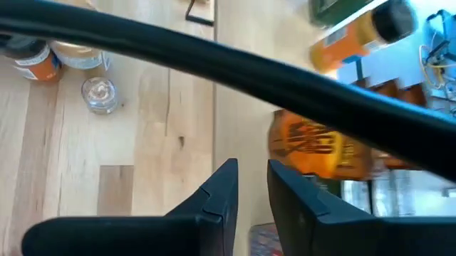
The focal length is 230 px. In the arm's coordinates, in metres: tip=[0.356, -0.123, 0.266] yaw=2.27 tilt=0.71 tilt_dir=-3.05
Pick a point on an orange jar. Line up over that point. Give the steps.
Orange jar: pixel (27, 50)
Where the gripper would land: (160, 173)
Error right in the picture ~ -0.150 m
Error up in the picture ~ 0.116 m
Picture right, in the arm's axes = (cos(yaw), sin(yaw)) = (cos(2.27), sin(2.27)) = (-0.644, 0.765)
Picture up, in the arm's axes = (-sin(yaw), cos(yaw)) = (-0.765, -0.644)
Move = error right * picture right + error up * picture up = -0.150 * (-0.644, 0.765) + 0.116 * (-0.765, -0.644) = (0.008, -0.189) m
Target = tip + move = (0.356, -0.123) + (0.008, -0.189) = (0.364, -0.312) m
Length of the move = sqrt(0.008**2 + (-0.189)**2) = 0.189 m
Lined up to begin with (within 0.02 m)? 0.189 >= 0.02, so no
